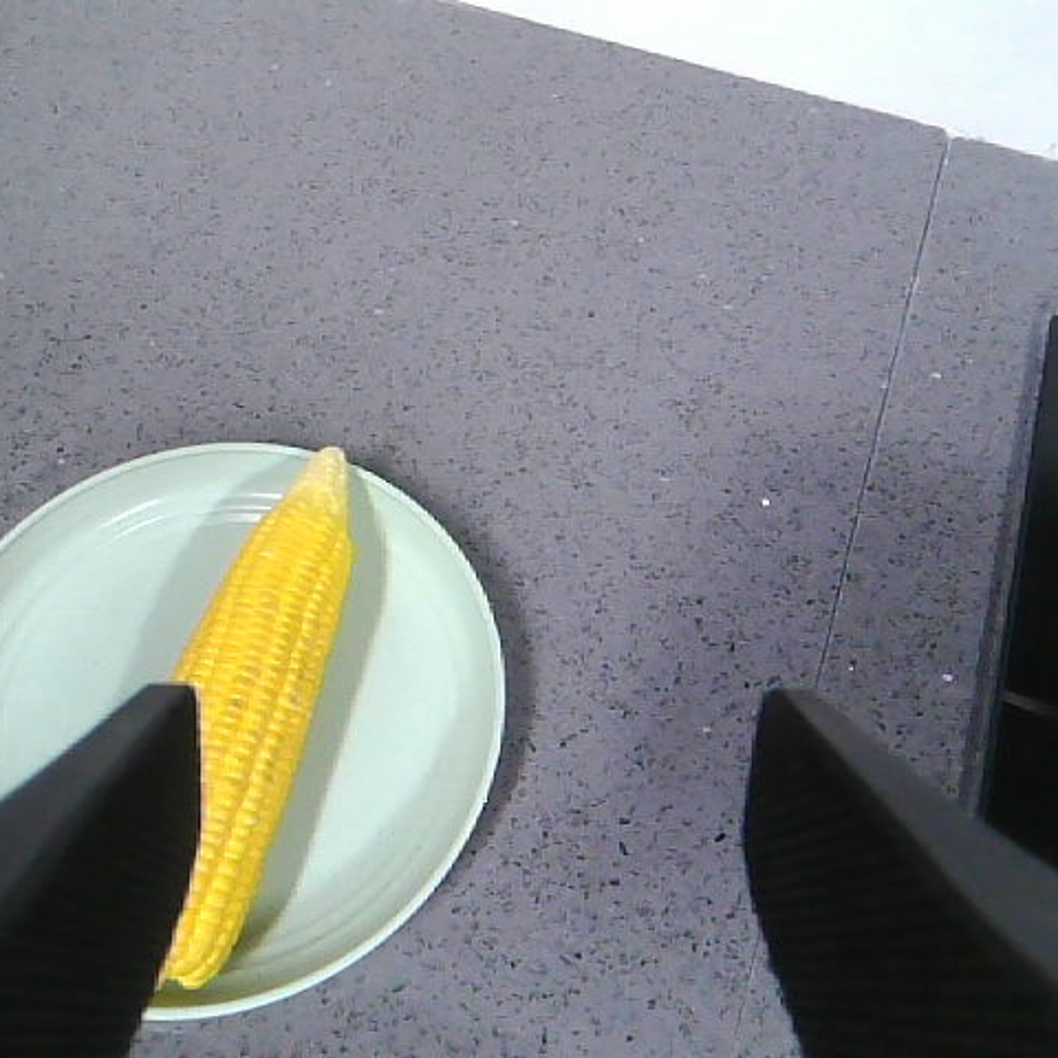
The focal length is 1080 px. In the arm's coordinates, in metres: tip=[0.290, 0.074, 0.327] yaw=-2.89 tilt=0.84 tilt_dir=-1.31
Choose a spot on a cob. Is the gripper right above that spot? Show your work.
Cob: pixel (267, 686)
Where the gripper would land: (470, 953)
Error right in the image ≈ -0.065 m
Error up in the image ≈ 0.072 m
Image right, in the arm's axes = (cos(yaw), sin(yaw)) = (cos(-2.89), sin(-2.89)) = (-0.969, -0.249)
Image up, in the arm's axes = (-sin(yaw), cos(yaw)) = (0.249, -0.969)
Move = error right × image right + error up × image up = -0.065 × (-0.969, -0.249) + 0.072 × (0.249, -0.969) = (0.081, -0.054) m
New position = tip + move = (0.290, 0.074) + (0.081, -0.054) = (0.371, 0.020) m
Length of the move = √(0.081² + (-0.054)²) = 0.097 m
Lined up (within 0.02 m)? 0.097 ≥ 0.02, so no
